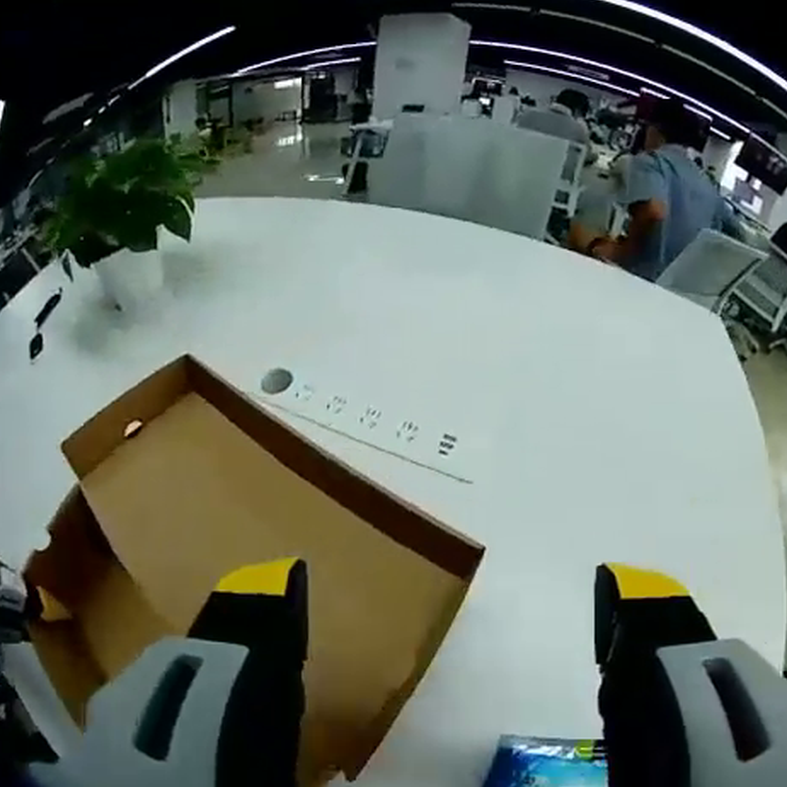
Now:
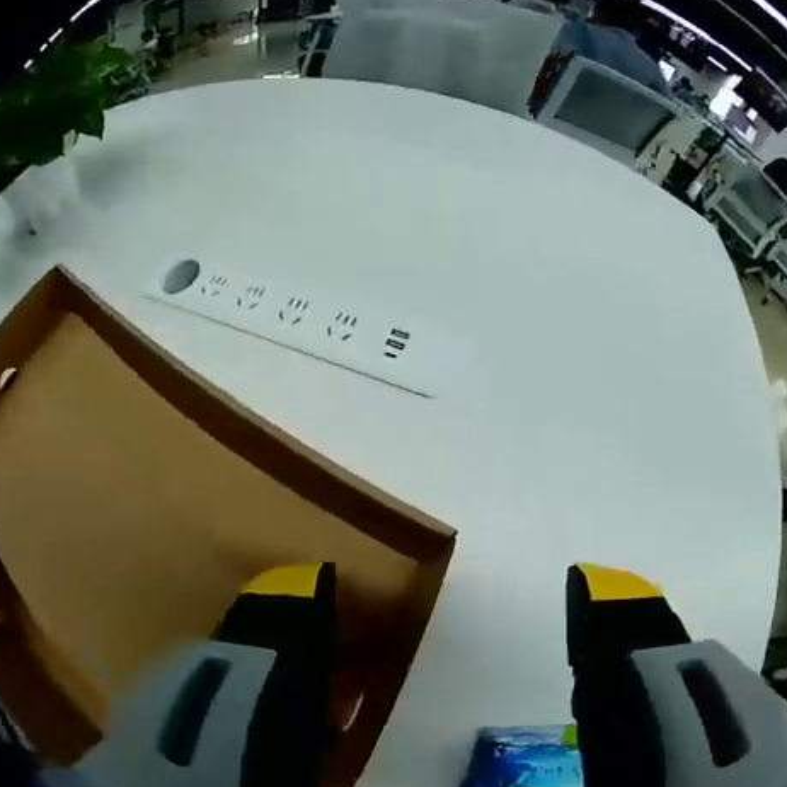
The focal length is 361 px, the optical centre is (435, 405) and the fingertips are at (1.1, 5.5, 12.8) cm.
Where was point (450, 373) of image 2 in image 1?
[486, 466]
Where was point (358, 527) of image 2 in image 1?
[424, 555]
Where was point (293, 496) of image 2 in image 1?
[378, 534]
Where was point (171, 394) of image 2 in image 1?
[289, 460]
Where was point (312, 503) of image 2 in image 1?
[391, 538]
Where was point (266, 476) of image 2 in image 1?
[360, 519]
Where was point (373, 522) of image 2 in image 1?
[436, 550]
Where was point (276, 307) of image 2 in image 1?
[357, 414]
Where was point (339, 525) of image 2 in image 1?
[411, 554]
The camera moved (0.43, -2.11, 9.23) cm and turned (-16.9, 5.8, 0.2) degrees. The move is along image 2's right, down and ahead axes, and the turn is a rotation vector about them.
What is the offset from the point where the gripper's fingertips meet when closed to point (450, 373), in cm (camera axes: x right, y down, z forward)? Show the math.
Same point in image 1: (486, 466)
Lens distortion: too large to triangulate
Depth ~ 25.8 cm
Right of the camera = (x - centre x) * depth / focal length = (450 - 435) * 25.8 / 361 = 1.1 cm
Down from the camera = (y - centre y) * depth / focal length = (373 - 405) * 25.8 / 361 = -2.3 cm
Offset = (right, down, depth) - fingertips = (1.1, -2.3, 25.8) - (1.1, 5.5, 12.8) = (0.0, -7.8, 13.0) cm
Would closing now pinch that exact spot? no
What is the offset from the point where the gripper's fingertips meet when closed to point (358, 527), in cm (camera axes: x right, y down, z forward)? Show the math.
Same point in image 1: (424, 555)
Lens distortion: too large to triangulate
Depth ~ 14.7 cm
Right of the camera ~ -3.3 cm
Down from the camera ~ 5.3 cm
Offset = (right, down, depth) - fingertips = (-3.3, 5.3, 14.7) - (1.1, 5.5, 12.8) = (-4.4, -0.2, 1.9) cm
Would closing now pinch that exact spot? no
